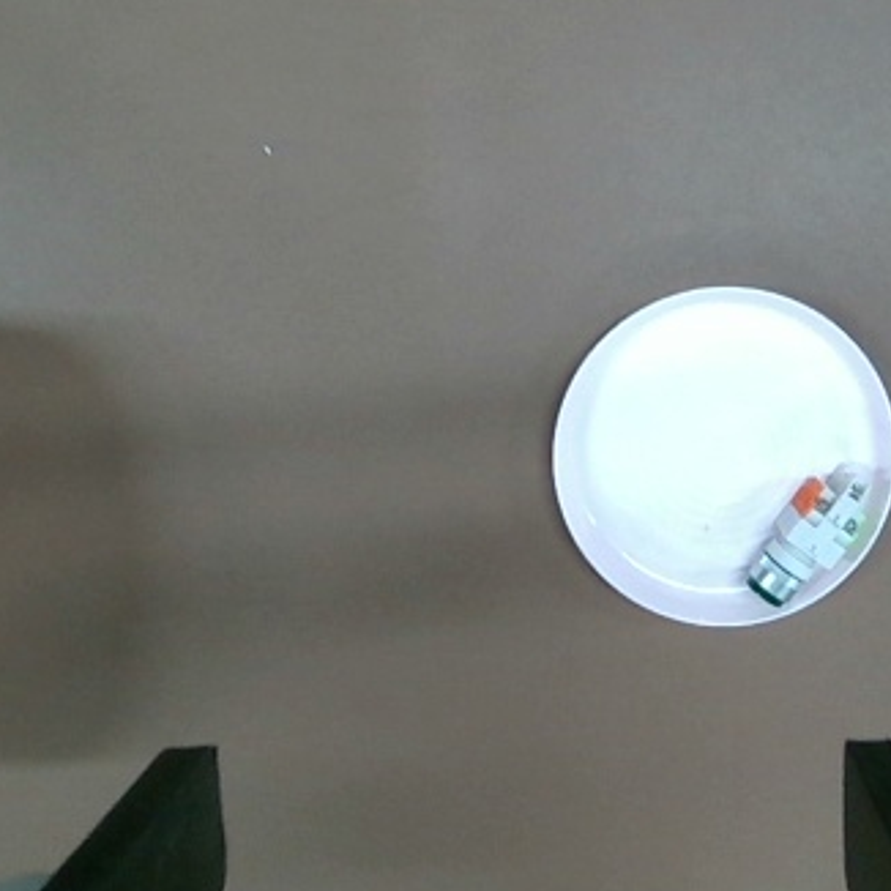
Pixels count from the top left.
- the plate near <676, 457> forward offset from the fingertips along the gripper's axis: 417 millimetres
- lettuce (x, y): Can't see any lettuce
